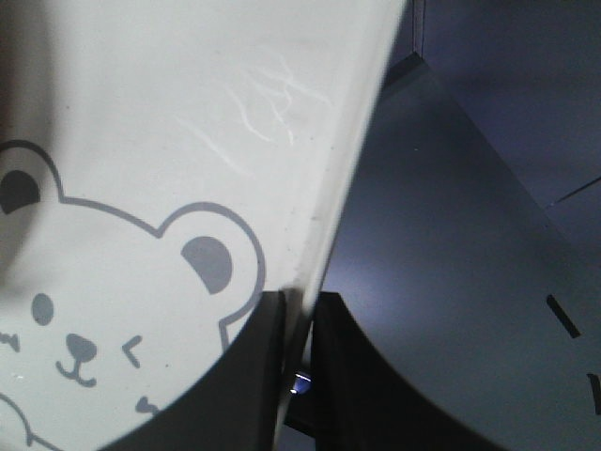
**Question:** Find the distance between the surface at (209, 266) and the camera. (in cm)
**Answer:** About 15.1 cm from the camera.

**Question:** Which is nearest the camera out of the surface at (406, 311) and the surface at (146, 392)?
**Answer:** The surface at (146, 392), it seems.

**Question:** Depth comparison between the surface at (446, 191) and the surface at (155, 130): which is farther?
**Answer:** Probably the surface at (446, 191).

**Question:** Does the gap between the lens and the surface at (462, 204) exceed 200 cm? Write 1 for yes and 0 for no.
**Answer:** 0

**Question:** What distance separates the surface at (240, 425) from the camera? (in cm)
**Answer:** Close to 6.3 cm.

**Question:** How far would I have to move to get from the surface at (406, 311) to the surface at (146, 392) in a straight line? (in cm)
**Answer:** Around 92.5 cm, point to point.

